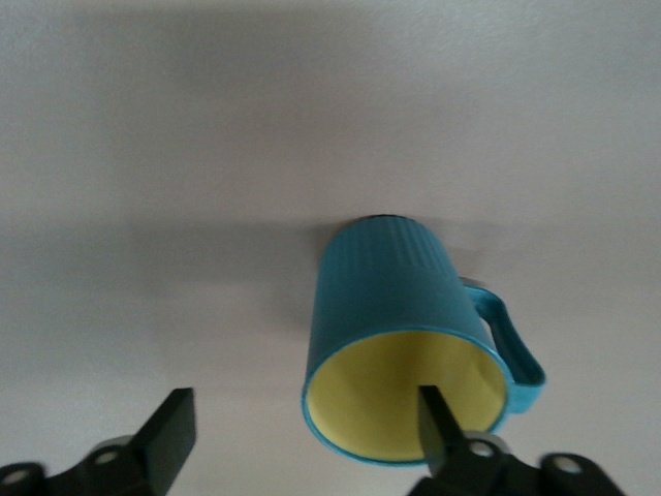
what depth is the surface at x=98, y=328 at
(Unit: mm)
253 mm
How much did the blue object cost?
I can't tell its price from the photo.
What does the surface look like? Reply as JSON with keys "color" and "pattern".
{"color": "light grey", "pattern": "plain"}
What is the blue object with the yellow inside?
A mug
